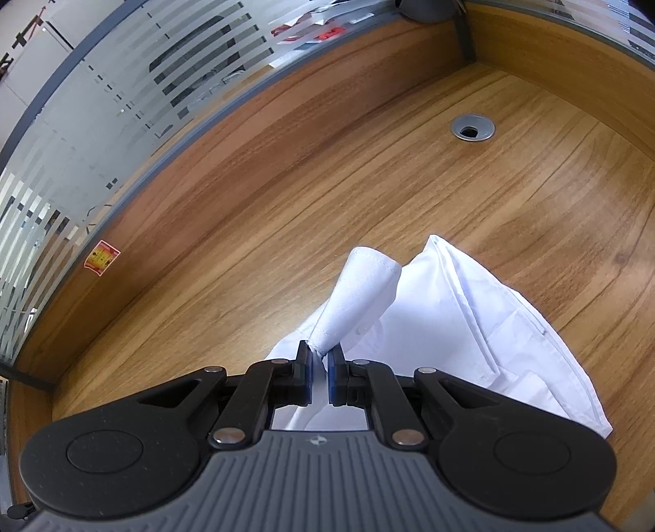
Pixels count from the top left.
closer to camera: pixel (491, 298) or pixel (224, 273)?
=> pixel (491, 298)
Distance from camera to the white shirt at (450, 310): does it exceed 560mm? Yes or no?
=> no
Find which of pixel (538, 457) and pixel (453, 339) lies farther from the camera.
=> pixel (453, 339)
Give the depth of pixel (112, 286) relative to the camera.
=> approximately 483mm
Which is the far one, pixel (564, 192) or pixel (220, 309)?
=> pixel (220, 309)
